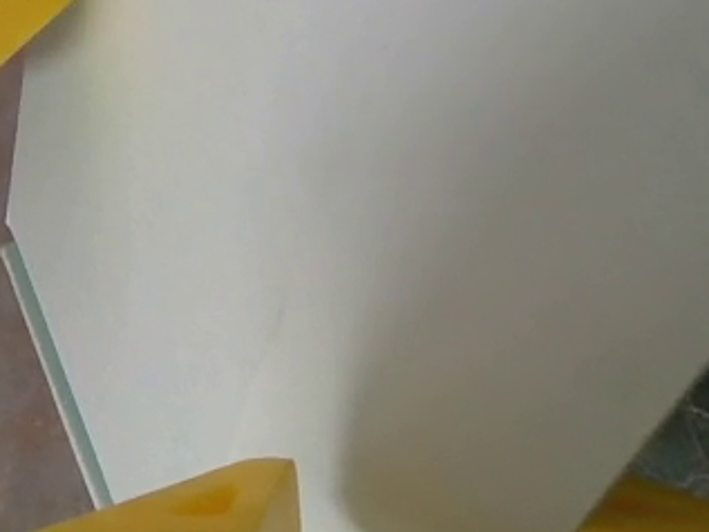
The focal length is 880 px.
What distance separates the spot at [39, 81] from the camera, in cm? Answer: 17.8 centimetres.
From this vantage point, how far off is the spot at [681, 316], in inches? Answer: 2.7 inches.
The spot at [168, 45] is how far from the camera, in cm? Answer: 12.5 centimetres.
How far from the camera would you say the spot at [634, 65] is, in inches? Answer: 2.6 inches.
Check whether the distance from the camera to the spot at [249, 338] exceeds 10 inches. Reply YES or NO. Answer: NO.
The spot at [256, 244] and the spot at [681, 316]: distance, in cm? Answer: 5.9 centimetres.
